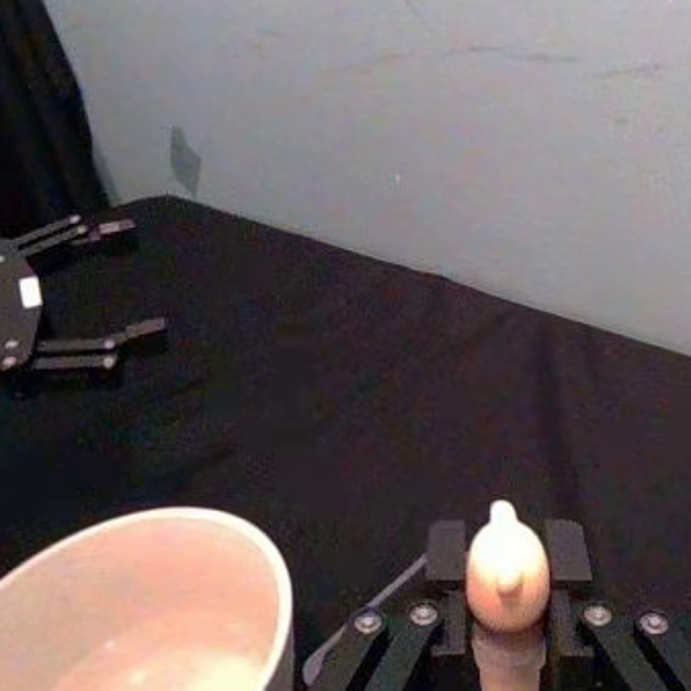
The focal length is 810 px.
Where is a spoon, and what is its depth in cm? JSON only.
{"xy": [505, 562], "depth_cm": 14.1}
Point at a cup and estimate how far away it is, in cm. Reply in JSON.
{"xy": [21, 638], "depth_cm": 30.7}
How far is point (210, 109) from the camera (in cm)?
75.7
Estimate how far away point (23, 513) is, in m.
0.450
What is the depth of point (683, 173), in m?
0.442
